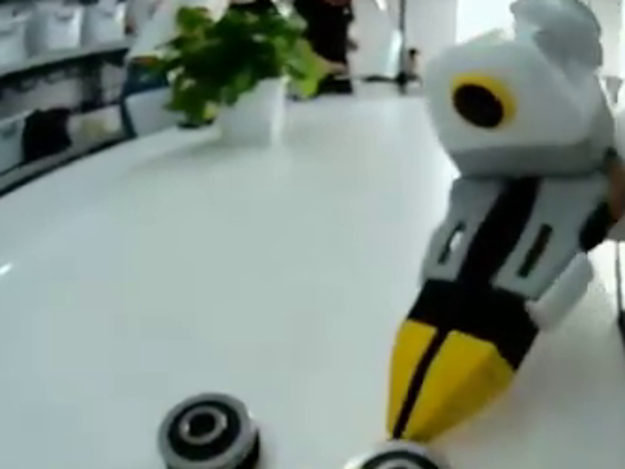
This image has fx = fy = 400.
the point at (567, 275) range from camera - 11.9 cm
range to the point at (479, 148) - 15.9 cm
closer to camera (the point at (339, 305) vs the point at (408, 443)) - The point at (408, 443)
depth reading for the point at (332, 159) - 60.2 cm
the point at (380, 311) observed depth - 23.2 cm
